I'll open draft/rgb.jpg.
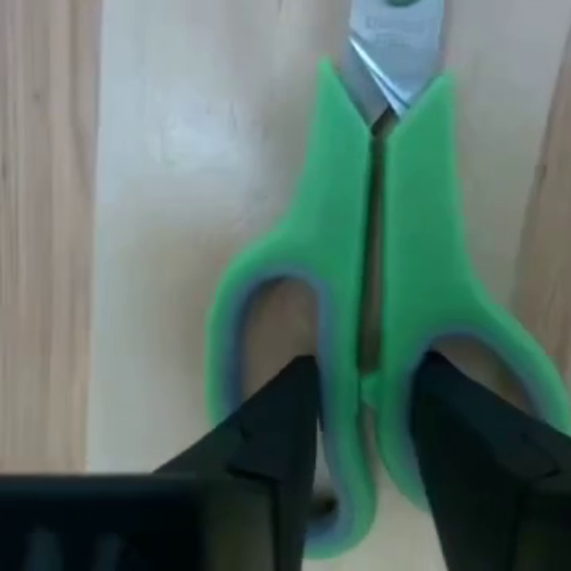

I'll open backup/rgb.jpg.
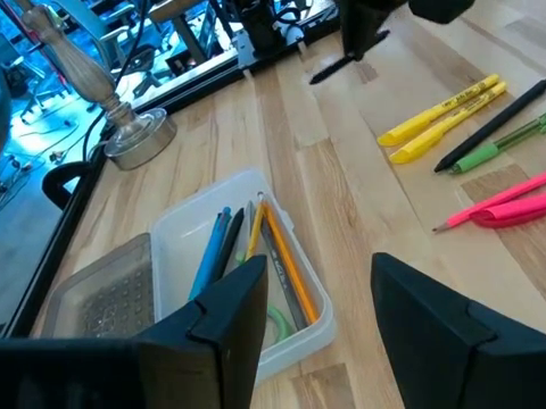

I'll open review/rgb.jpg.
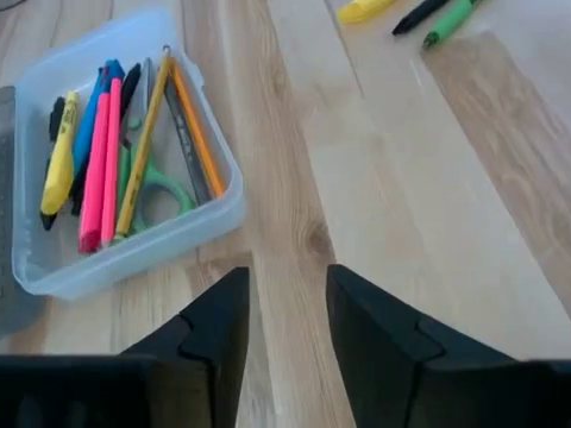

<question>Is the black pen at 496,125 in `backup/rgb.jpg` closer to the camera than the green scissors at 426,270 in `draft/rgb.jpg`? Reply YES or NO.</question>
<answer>NO</answer>
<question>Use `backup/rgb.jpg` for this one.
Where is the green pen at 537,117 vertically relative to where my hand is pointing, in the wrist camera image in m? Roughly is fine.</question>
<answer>0.02 up</answer>
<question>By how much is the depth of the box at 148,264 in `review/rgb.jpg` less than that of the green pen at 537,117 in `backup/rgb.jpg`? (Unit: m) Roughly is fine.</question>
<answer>0.11</answer>
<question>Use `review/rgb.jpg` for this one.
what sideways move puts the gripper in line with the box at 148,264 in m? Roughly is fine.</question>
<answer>0.07 to the left</answer>
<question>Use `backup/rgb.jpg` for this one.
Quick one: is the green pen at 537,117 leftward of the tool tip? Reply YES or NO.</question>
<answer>NO</answer>
